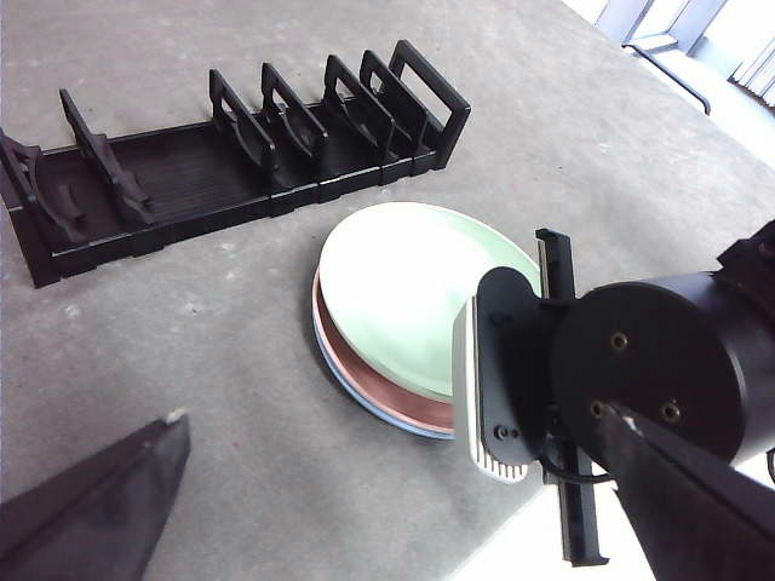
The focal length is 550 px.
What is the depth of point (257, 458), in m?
0.36
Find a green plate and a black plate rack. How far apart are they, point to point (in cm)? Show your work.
Green plate: at (412, 292), depth: about 45.0 cm
Black plate rack: at (183, 182), depth: about 48.2 cm
Gap in the image plane: about 22.1 cm
Depth gap = 48.2 - 45.0 = 3.2 cm
Straight-line distance = sqrt(gap in the image plane^2 + depth gap^2) = sqrt(22.1^2 + 3.2^2) = 22.3 cm
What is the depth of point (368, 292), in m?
0.43
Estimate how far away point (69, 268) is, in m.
0.40
